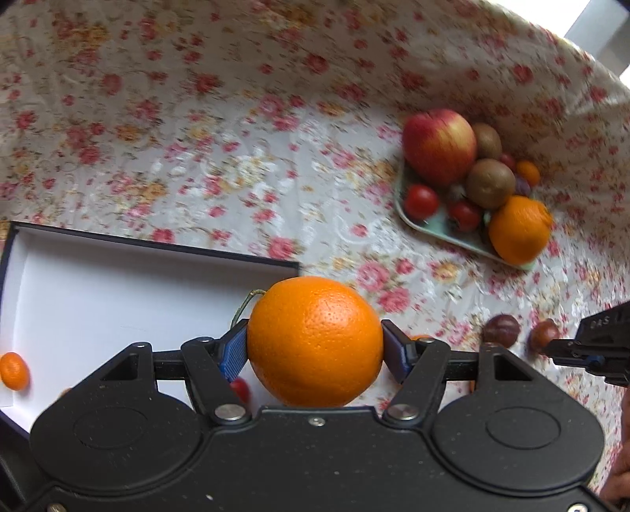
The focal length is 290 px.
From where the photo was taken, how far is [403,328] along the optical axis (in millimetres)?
233

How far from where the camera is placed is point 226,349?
0.335 ft

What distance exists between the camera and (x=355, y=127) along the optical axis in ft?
0.963

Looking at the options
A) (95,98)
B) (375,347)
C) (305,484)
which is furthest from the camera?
(95,98)

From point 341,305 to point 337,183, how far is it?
6.95 inches

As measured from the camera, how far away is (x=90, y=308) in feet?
0.664

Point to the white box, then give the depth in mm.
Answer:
[118, 291], 211 mm

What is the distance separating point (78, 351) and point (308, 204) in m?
0.256

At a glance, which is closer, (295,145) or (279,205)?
(279,205)

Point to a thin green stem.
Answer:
[244, 305]

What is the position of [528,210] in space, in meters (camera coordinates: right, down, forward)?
(0.192, -0.042, 0.215)

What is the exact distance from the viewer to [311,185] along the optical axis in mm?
266

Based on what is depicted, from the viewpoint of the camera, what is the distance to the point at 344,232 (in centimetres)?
25.4

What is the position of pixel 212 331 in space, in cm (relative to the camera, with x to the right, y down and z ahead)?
(-8.2, 5.8, 21.2)

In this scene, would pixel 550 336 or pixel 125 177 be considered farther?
pixel 125 177

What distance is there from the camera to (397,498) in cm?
3.6

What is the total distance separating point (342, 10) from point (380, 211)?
207mm

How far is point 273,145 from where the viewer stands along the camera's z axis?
276 mm

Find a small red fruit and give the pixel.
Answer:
(240, 388)

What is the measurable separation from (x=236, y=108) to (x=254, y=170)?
0.085 meters

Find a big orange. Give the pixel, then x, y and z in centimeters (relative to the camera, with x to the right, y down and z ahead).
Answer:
[315,340], at (-0.1, 3.1, 10.7)

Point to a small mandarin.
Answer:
[13,371]
